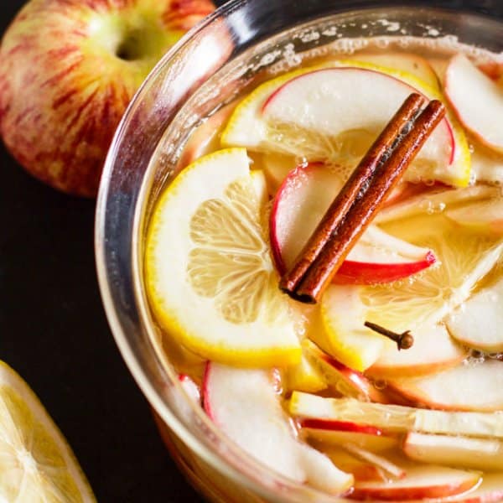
the camera and the yellow citrus slice at x=344, y=142 less than 78 centimeters apart?
=> Yes.
Can you tell how far the apple wedge at x=349, y=107 is from the camera, in centimetres?
=> 44.0
How far does the camera sit from the cinnamon stick at x=363, y=208, in centimetres?
=> 42.0
Has point x=44, y=40 got more than 33 centimeters of space between it and the camera?
=> Yes.
What's the depth of point x=378, y=137 in this frame, in centimetres?
=> 43.2
Depth estimate for point x=454, y=69, please. I need it in centimetres.
=> 46.0
How far away from the viewer does point x=414, y=287 sit, in centimetres?
=> 41.9
